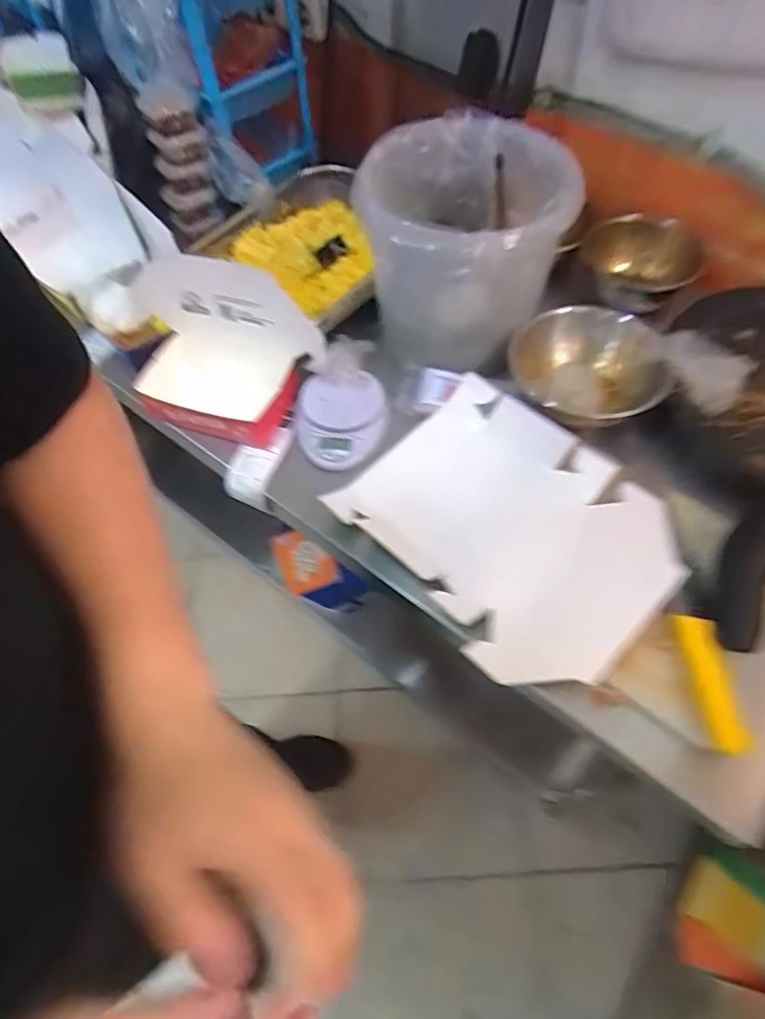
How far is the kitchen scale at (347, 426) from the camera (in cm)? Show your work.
Edges: (342, 374), (342, 472)
Physical size: about 12.6 cm
Size in pixels = 472 - 374 = 98 px
Focal length: about 570 px
Distance from the camera = focal length * physical size / size in pixels = 570 * 12.6 / 98 = 73.3 cm
